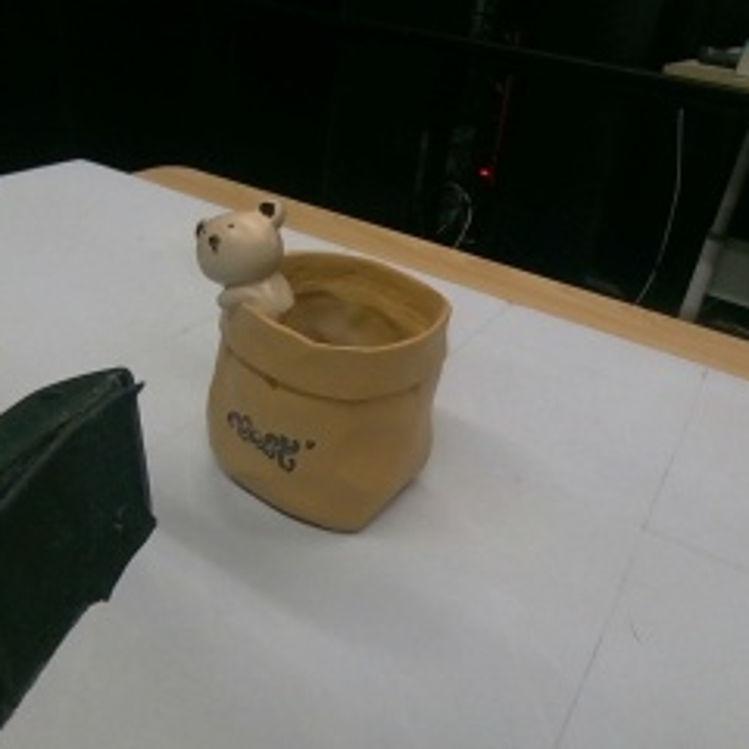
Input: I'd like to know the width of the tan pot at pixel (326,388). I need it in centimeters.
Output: 7.6 centimeters
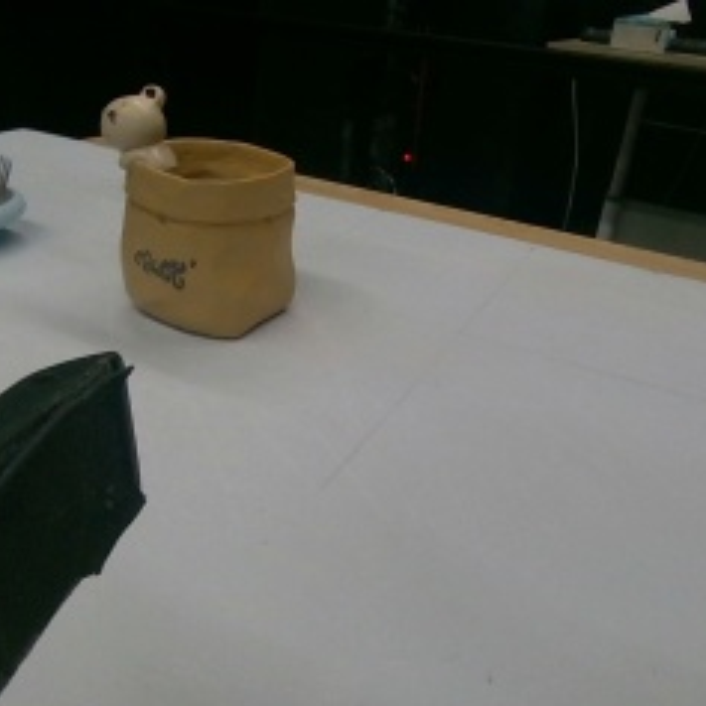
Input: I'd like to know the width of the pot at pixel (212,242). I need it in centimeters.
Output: 8.0 centimeters
